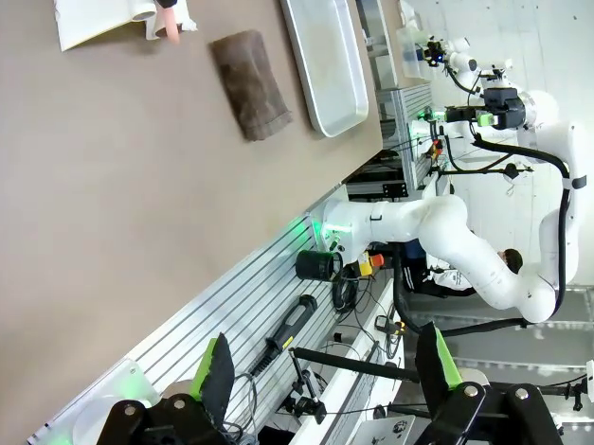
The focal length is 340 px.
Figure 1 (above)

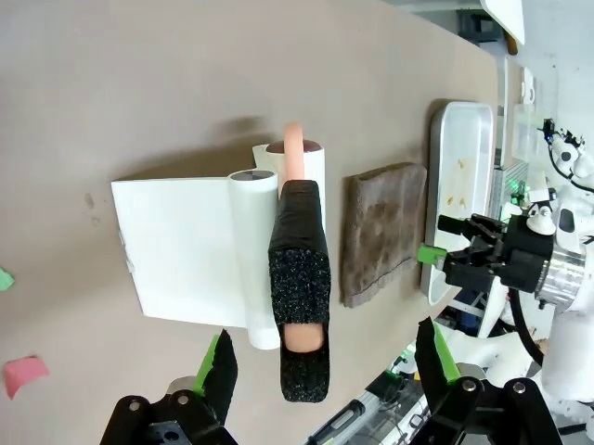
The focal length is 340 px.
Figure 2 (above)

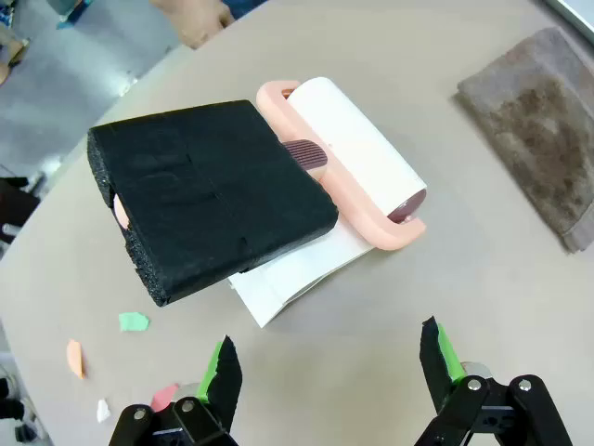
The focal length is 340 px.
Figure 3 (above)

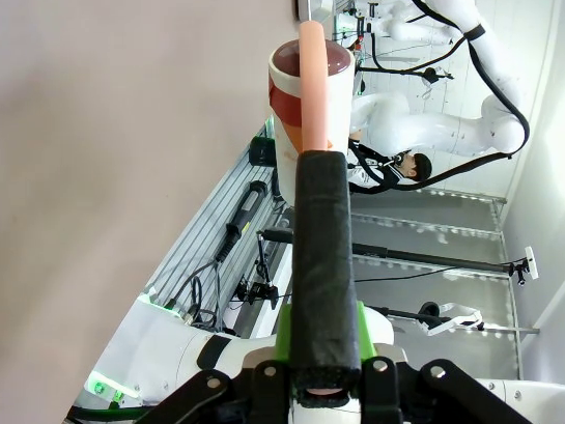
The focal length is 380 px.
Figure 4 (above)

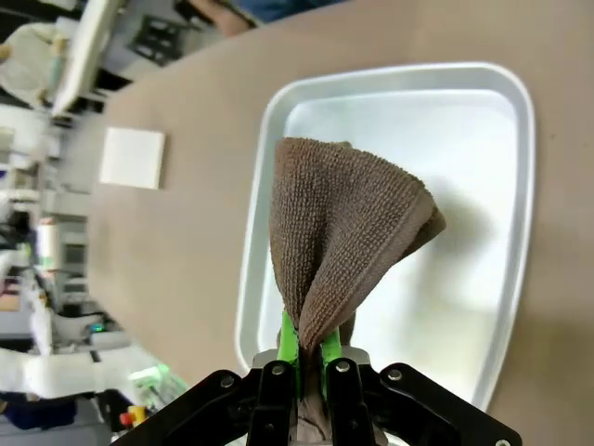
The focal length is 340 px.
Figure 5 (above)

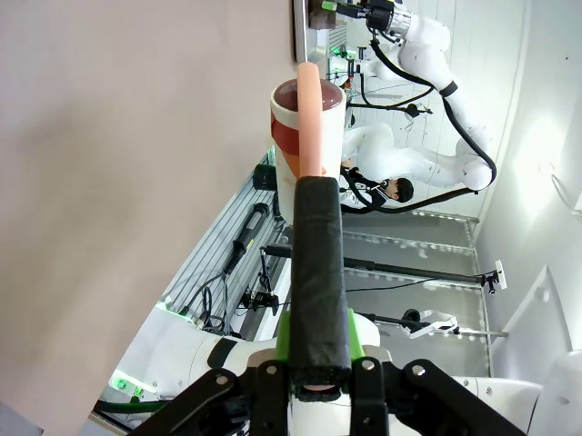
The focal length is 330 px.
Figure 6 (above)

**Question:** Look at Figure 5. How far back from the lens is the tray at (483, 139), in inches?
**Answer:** 10.3 inches

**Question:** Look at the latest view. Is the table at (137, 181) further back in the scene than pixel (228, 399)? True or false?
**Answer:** true

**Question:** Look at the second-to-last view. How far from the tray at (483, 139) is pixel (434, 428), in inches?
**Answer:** 10.2 inches

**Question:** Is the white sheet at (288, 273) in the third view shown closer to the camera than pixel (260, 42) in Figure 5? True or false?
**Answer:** true

